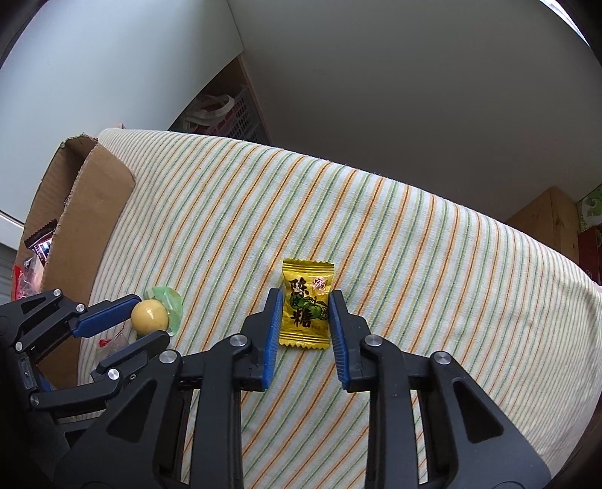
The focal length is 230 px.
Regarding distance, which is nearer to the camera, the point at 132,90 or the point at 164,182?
the point at 164,182

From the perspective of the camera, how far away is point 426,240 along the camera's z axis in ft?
0.403

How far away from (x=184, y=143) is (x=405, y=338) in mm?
222

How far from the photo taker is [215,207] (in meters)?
0.149

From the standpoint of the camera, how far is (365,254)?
126 millimetres

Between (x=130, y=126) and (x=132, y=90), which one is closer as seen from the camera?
(x=132, y=90)

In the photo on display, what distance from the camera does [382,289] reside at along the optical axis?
4.69 inches

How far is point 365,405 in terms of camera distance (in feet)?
0.329

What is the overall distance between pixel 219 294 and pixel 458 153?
2.169 ft

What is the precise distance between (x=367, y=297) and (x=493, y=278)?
8.8cm

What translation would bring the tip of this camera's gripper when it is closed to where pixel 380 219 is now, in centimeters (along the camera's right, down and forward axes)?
(4.4, -4.7, 0.1)

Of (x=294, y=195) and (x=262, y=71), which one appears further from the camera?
(x=262, y=71)

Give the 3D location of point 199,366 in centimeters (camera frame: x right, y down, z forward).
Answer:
(-3.6, 4.5, 6.5)

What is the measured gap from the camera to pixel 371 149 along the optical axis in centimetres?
66.7

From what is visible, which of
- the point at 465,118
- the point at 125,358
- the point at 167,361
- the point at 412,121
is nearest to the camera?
the point at 167,361

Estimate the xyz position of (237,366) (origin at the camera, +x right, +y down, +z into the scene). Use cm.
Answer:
(-2.2, 4.4, 6.8)

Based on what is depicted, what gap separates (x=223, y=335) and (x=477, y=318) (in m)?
0.153

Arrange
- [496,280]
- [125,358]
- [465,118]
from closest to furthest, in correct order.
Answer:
1. [125,358]
2. [496,280]
3. [465,118]

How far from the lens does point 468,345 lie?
0.329 ft

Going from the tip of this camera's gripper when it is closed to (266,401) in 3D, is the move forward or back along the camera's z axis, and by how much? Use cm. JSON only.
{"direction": "back", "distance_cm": 2.1}

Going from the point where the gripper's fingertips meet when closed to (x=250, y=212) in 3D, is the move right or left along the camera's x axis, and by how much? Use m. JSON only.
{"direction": "left", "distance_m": 0.034}

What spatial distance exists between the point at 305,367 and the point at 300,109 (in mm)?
690

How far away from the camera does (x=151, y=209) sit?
0.158 m

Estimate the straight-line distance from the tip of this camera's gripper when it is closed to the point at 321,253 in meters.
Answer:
0.029

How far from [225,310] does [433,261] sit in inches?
4.93

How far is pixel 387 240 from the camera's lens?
126 millimetres

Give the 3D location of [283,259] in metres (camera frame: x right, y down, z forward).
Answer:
(-0.010, 0.012, 0.125)
